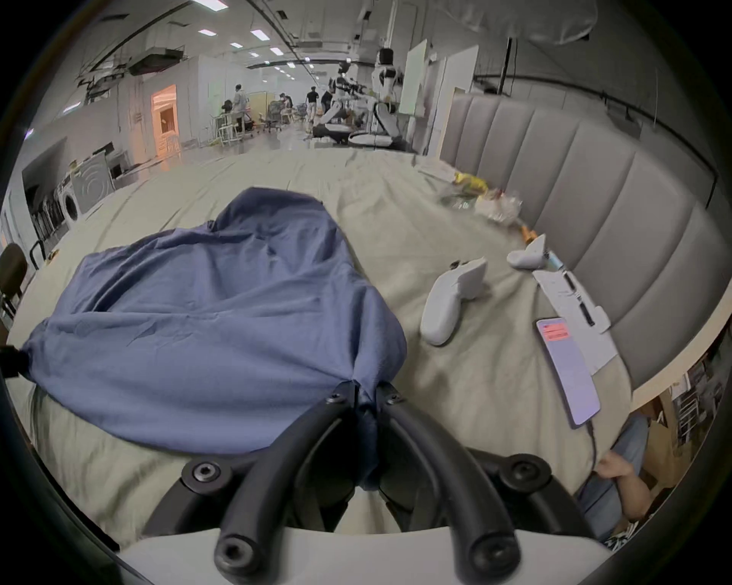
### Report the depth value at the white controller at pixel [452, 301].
221 millimetres

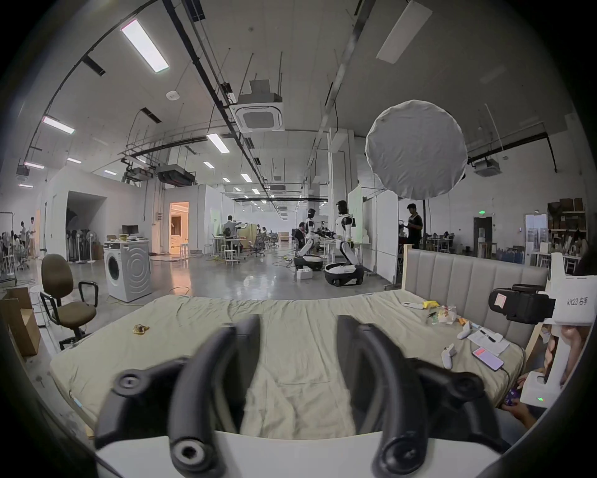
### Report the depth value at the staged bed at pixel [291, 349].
645 millimetres

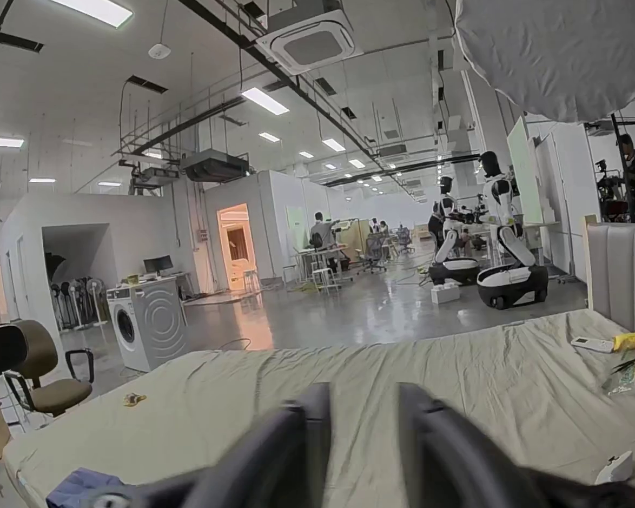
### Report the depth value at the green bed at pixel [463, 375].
767 millimetres

